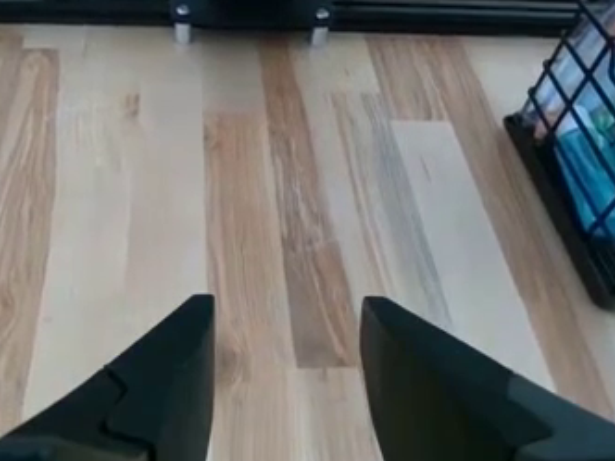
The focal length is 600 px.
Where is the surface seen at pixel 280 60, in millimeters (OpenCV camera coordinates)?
(-22, -130, 455)

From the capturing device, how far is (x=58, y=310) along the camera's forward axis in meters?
0.30

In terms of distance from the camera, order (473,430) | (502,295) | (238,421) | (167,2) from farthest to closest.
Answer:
(167,2), (502,295), (238,421), (473,430)

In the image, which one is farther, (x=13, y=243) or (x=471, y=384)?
(x=13, y=243)

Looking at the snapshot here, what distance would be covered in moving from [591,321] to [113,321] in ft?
0.85

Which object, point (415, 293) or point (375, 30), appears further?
point (375, 30)

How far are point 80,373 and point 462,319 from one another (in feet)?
0.66

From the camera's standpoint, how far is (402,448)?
87 mm

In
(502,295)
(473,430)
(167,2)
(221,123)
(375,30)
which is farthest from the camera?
(375,30)

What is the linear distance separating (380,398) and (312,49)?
41.0cm

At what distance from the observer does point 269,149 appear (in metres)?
0.40

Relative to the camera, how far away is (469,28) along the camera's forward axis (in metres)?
0.51

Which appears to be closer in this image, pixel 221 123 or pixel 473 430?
pixel 473 430

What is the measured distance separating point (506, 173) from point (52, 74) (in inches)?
12.60

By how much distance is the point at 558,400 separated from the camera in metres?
0.07

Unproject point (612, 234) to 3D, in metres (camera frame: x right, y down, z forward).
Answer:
(0.171, 0.002, 0.364)

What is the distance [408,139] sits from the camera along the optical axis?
1.380 ft

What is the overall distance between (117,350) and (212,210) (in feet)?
0.34

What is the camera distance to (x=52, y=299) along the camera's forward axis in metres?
0.30

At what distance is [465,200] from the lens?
0.39 meters

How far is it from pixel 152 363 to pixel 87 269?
0.856 feet

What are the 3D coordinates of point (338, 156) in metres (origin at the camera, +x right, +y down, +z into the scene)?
(0.019, -0.049, 0.401)

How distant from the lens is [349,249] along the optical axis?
1.165 feet
